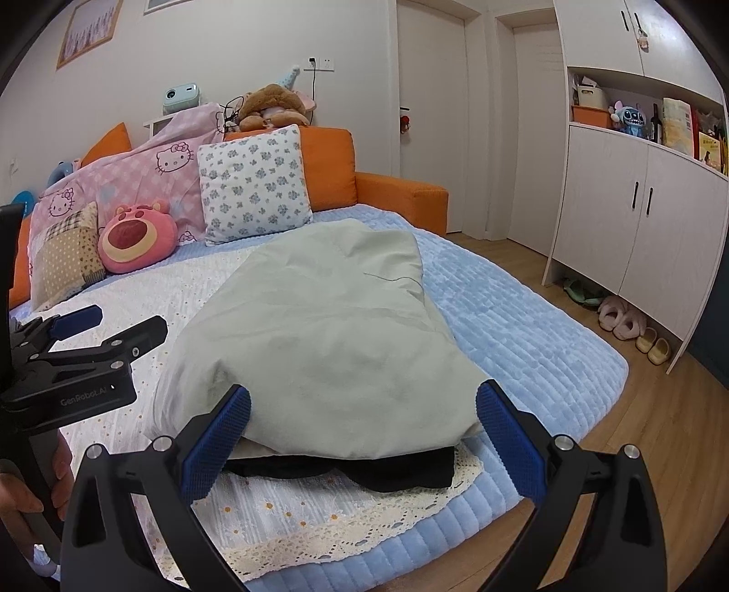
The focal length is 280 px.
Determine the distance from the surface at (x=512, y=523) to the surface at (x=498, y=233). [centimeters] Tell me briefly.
Around 228.4 cm.

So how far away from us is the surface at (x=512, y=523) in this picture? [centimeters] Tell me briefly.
I'd say 18.8 cm.

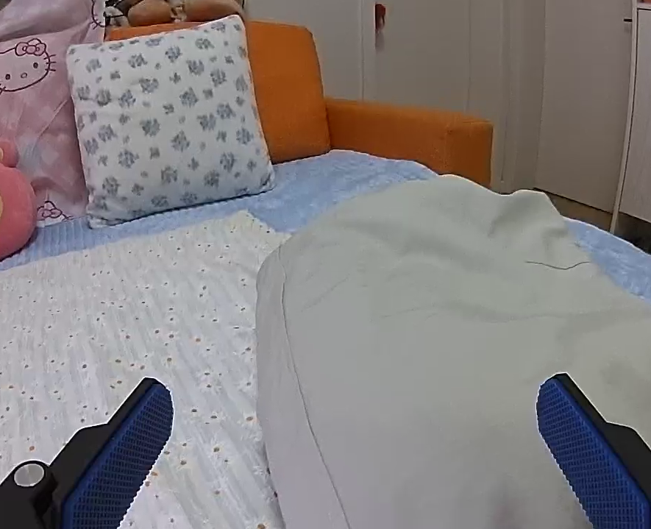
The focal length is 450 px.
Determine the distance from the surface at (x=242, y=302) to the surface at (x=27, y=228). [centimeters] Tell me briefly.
Around 55.5 cm.

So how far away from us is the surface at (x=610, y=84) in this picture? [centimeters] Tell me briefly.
I'd say 169.3 cm.

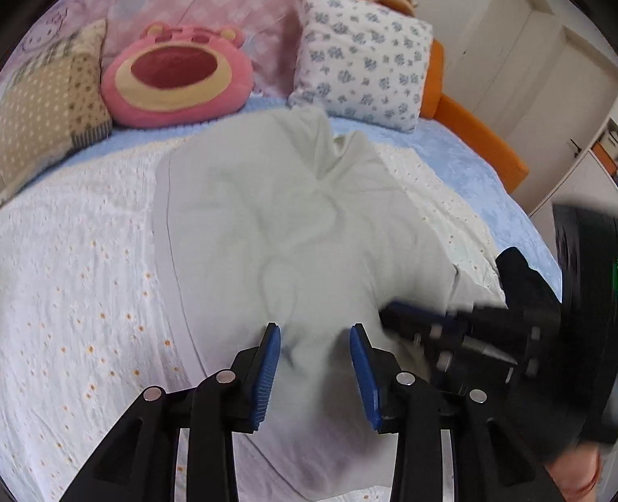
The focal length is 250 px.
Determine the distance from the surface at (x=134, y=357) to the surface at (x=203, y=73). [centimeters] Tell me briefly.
Around 48.9 cm.

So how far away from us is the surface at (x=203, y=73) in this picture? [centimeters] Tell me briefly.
I'd say 36.4 cm.

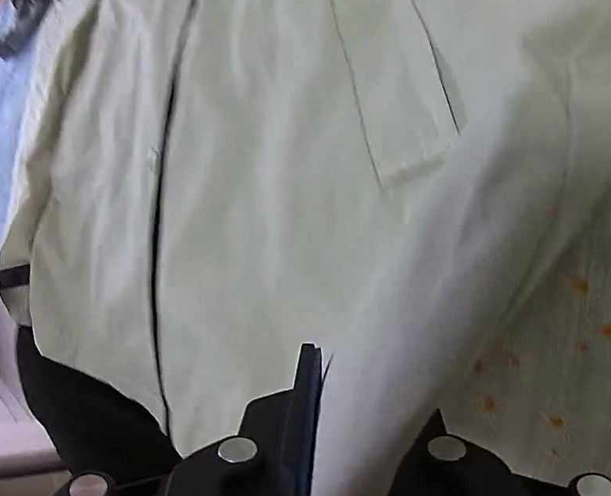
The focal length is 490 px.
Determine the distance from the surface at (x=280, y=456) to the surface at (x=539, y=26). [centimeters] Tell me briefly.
Around 17.3 cm.

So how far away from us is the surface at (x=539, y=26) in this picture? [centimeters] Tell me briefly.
I'd say 15.8 cm.

